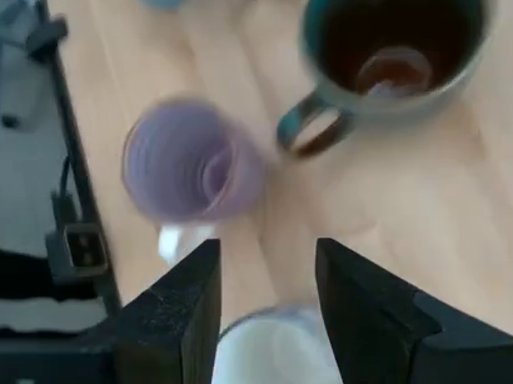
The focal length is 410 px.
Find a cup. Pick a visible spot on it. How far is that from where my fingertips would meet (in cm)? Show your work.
Where the fingertips would meet: at (273, 252), depth ≈ 10.9 cm
Cup: at (397, 10), depth ≈ 26.7 cm
Forward = object depth − fingertip depth = 26.7 − 10.9 = 15.8 cm
Right of the fingertips ≈ 9.7 cm
Down from the fingertips ≈ -13.3 cm
Total distance = √(forward² + right² + down²) = √(15.8² + 9.7² + (-13.3)²) = 22.8 cm
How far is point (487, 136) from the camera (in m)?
0.29
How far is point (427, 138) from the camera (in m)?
0.30
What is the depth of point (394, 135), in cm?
31.2
